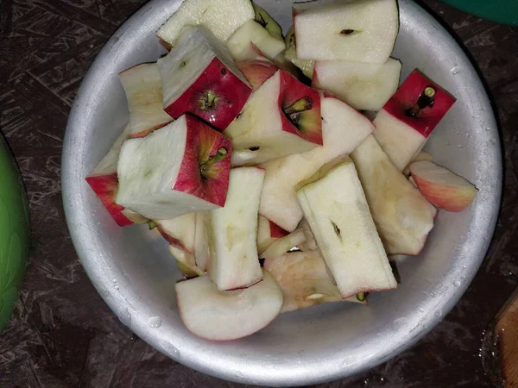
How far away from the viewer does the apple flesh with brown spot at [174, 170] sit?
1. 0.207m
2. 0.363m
2.
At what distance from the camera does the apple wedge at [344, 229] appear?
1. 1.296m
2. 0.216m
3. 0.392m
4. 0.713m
3.
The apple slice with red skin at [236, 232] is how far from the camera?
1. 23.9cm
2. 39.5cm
2.
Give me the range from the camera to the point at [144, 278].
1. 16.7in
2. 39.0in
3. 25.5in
1.
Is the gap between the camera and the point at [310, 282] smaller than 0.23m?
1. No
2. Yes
1.
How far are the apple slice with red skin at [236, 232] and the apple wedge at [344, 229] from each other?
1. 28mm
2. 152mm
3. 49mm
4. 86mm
3.
